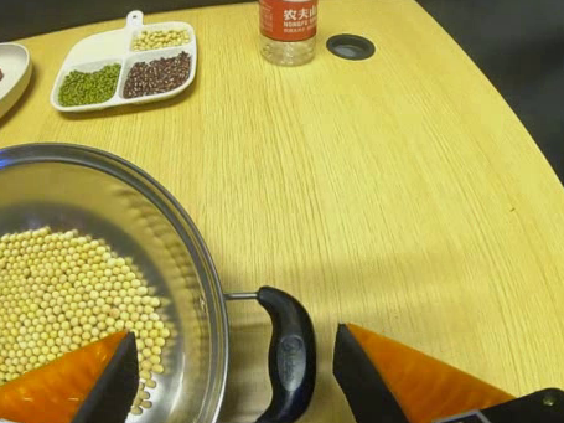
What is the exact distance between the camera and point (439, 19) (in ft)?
1.650

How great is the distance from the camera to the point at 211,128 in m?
0.333

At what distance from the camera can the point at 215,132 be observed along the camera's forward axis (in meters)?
0.329

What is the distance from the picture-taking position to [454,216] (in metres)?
0.276

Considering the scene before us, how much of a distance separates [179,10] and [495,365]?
56.6cm

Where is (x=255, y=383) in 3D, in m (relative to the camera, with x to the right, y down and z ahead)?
(-0.012, 0.113, 0.209)

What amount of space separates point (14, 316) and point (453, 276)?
301 mm

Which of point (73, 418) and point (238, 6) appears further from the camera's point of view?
point (238, 6)

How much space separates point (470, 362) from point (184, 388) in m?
0.171

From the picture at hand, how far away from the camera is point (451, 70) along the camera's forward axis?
38.5 centimetres

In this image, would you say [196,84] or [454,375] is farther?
[196,84]

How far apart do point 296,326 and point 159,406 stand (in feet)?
0.331

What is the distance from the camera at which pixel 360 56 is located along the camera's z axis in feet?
1.304

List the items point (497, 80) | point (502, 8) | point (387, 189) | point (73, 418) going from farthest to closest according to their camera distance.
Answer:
point (497, 80) → point (502, 8) → point (387, 189) → point (73, 418)

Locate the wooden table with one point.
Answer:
(409, 176)

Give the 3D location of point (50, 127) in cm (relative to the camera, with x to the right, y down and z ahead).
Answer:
(-23.1, -9.3, 34.1)

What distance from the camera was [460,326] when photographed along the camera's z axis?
227 mm

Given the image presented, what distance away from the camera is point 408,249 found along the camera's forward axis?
0.261 metres
